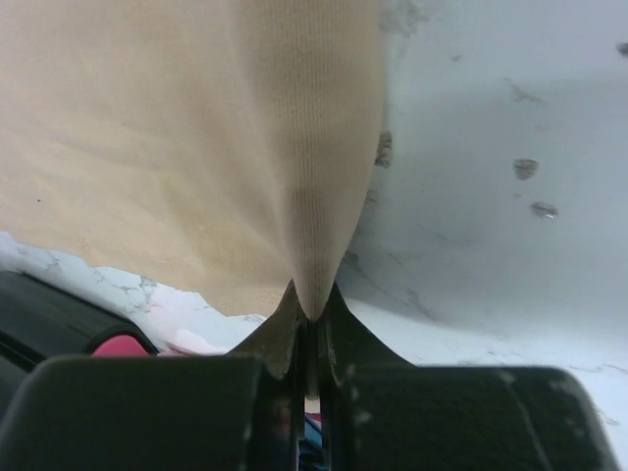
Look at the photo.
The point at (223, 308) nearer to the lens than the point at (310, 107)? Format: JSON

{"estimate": false}

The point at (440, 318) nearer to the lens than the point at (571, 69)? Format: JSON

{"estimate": false}

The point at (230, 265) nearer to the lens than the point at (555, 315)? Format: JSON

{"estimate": false}

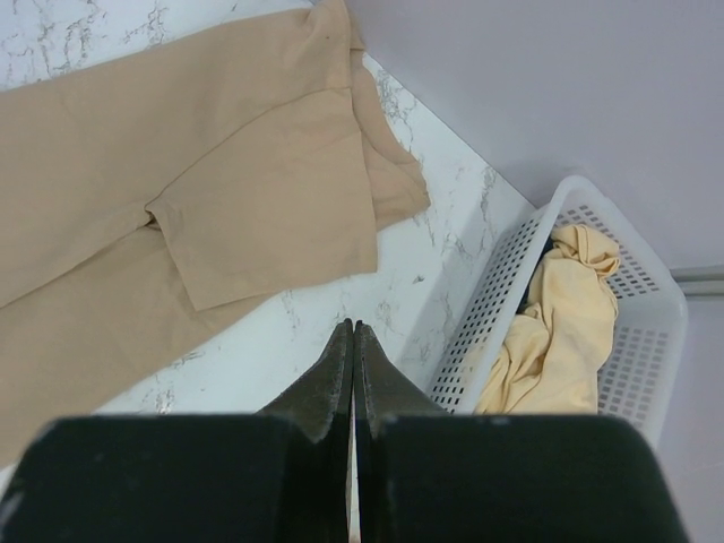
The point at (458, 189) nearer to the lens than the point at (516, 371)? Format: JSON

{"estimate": false}

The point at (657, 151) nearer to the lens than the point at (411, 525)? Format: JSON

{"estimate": false}

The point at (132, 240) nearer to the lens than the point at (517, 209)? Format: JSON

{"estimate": true}

